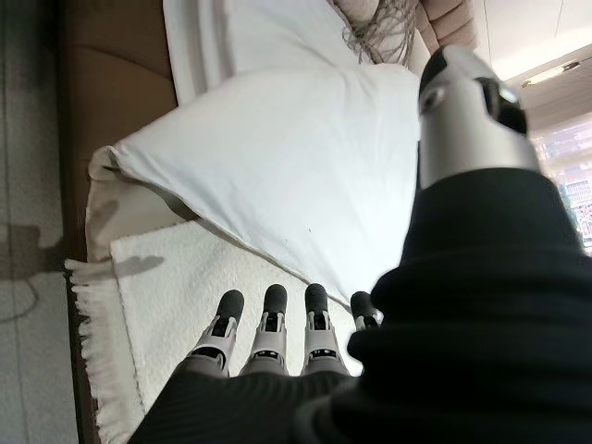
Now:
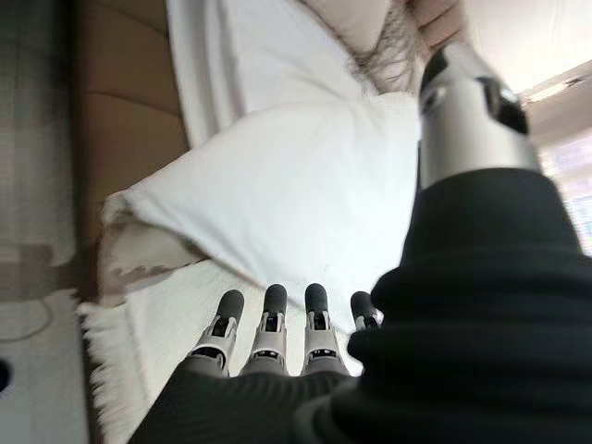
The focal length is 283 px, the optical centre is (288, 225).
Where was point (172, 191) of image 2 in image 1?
[159, 148]
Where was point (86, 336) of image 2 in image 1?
[72, 290]
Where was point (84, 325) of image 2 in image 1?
[70, 280]
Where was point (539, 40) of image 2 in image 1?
[541, 20]
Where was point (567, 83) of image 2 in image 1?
[565, 67]
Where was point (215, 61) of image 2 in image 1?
[206, 19]
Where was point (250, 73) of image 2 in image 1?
[241, 33]
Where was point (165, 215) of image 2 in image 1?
[151, 172]
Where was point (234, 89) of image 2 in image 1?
[225, 49]
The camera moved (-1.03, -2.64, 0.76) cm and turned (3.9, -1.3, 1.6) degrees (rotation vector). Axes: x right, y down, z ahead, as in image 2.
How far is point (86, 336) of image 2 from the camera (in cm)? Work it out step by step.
In image 1: (72, 290)
Lens distortion: small
With the camera's turn undone = (72, 290) rotated by (-3.9, 1.3, -1.6) degrees = (80, 315)
Shift in y = 315 - 336 = -21 px
Pixels from centre = 315 - 225 = 90 px
Depth = (focal length × move down - pixels from centre × move ahead) / shift = (283 × (-2.64) - 90 × 0.76) / (-21) = (-747.12 - 68.4) / (-21) = -815.52 / (-21) = 38.8 cm
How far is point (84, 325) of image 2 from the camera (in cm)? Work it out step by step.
In image 1: (70, 280)
Lens distortion: small
With the camera's turn undone = (70, 280) rotated by (-3.9, 1.3, -1.6) degrees = (79, 305)
Shift in y = 305 - 325 = -20 px
Pixels from centre = 305 - 225 = 80 px
Depth = (focal length × move down - pixels from centre × move ahead) / shift = (283 × (-2.64) - 80 × 0.76) / (-20) = (-747.12 - 60.8) / (-20) = -807.92 / (-20) = 40.4 cm
